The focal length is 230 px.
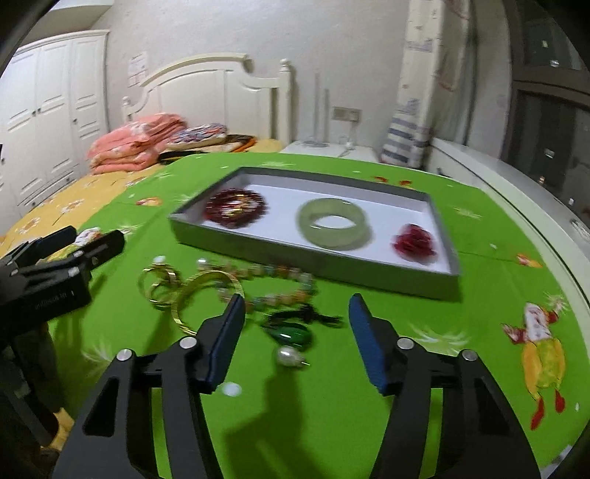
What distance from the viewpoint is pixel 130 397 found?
0.141 feet

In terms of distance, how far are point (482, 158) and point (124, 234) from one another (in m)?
0.95

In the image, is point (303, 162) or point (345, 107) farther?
point (345, 107)

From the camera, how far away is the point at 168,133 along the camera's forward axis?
1234 mm

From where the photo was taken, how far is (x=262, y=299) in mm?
172

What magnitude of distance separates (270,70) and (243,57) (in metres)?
0.20

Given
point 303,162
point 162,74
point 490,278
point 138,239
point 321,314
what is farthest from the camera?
point 162,74

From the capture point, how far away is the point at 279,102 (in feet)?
4.03

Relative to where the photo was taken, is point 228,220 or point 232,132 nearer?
point 228,220

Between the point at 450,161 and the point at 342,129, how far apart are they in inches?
33.11

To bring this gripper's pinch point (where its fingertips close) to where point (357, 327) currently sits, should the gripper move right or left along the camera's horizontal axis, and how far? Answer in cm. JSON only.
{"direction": "right", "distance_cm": 2.7}

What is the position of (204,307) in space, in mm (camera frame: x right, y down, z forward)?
(-75, 52, 170)

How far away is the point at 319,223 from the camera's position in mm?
264

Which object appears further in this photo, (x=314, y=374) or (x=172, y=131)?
(x=172, y=131)

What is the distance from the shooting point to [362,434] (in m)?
0.09

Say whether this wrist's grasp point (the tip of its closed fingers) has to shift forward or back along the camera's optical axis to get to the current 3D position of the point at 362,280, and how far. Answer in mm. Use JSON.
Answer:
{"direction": "forward", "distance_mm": 55}

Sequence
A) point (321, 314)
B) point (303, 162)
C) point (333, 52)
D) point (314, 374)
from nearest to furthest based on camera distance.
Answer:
1. point (314, 374)
2. point (321, 314)
3. point (303, 162)
4. point (333, 52)

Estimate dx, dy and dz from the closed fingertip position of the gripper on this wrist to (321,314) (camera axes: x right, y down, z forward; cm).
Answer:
(1.7, 1.6, 3.3)

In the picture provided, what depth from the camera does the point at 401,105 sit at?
2.941 feet

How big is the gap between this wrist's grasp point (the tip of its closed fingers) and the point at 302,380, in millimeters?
51

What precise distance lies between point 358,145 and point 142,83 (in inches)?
71.23

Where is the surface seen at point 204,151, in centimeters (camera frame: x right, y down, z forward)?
(-46.0, -46.0, 101.4)

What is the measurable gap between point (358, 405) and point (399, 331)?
67 mm

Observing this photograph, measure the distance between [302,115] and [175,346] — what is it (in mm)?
1488

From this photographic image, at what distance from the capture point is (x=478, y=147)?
2.377 ft

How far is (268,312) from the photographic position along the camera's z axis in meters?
0.17

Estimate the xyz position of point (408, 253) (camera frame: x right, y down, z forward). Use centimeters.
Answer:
(11.5, 1.0, 21.3)
